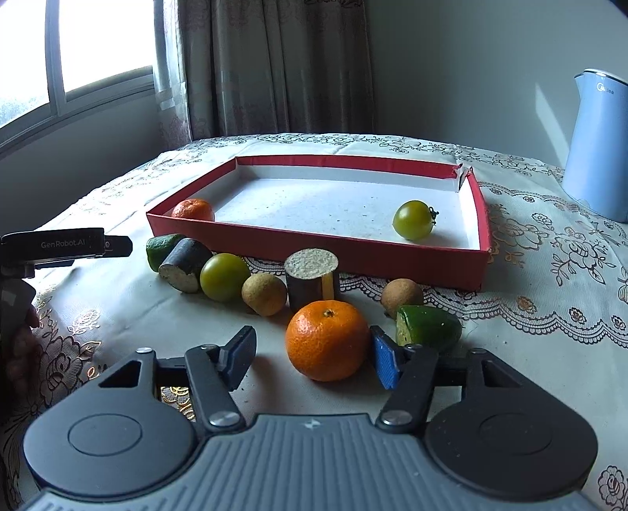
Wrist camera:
What is the depth value of the red tray seen at 314,245? Roughly is fine.
Answer:
8 in
how far away is the green tomato seen at 413,219 from the camera in this shot
Roughly is fine.
Answer:
9 in
Where along the depth axis is the surface at 526,144, counting from the camera? Roughly is fine.
Answer:
30 in
Camera-to-orange seen at 192,209 range? Roughly is fine.
Answer:
10 in
distance from the orange seen at 192,209 to the green tomato seen at 413,219? Roughly is fine.
Answer:
8 in
For the log: distance between the red tray seen at 314,245 and the surface at 233,109? Roughly is fine.
Answer:
31 in
Give the depth of the surface at 303,65 relative to the camera. Roughly is fine.
Answer:
35 in
